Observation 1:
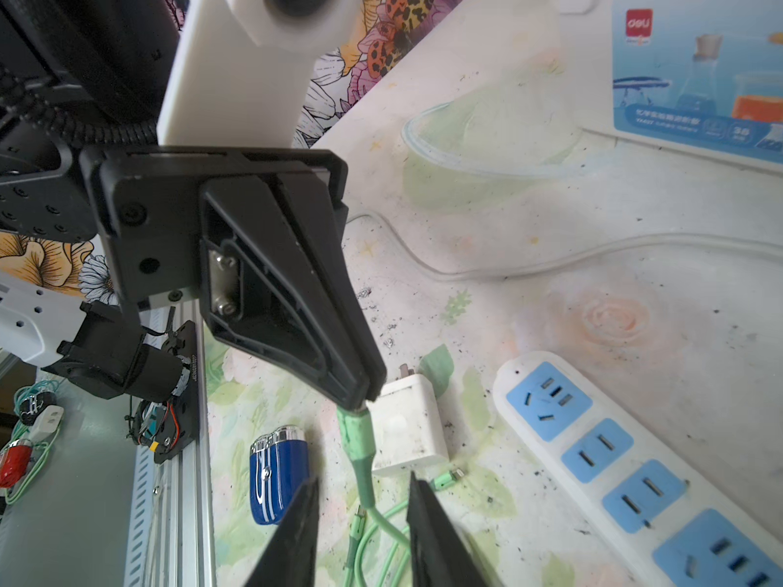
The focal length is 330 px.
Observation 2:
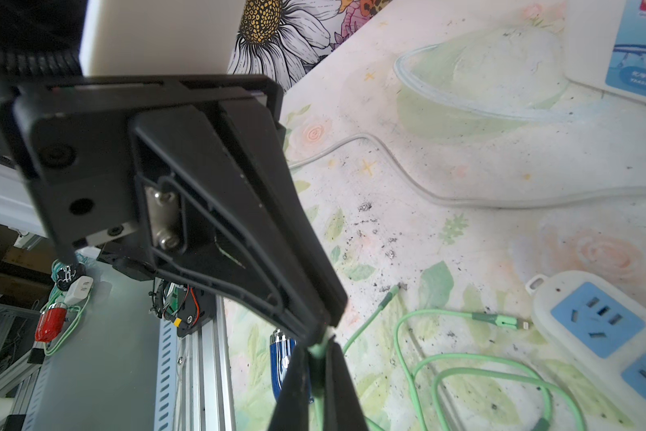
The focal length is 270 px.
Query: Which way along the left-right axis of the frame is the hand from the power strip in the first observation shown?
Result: left
